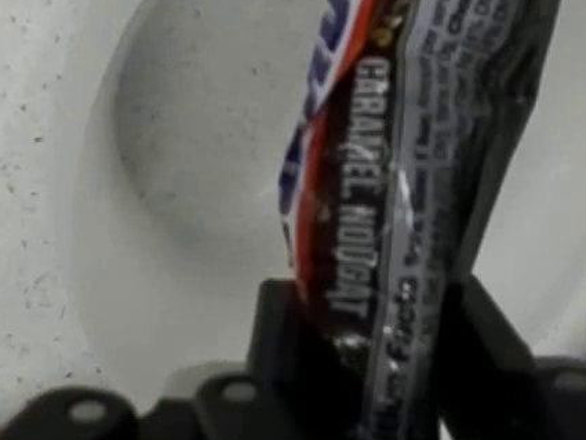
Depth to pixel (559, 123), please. Looks like 0.412 m.
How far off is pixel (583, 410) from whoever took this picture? Close to 0.128 m.
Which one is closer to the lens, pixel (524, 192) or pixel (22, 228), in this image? The closer one is pixel (22, 228).
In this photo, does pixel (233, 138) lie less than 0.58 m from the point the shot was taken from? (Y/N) Y
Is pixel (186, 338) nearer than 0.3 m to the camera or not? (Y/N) N
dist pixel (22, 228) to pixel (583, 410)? They're about 0.247 m apart.
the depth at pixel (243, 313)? That's 0.392 m.
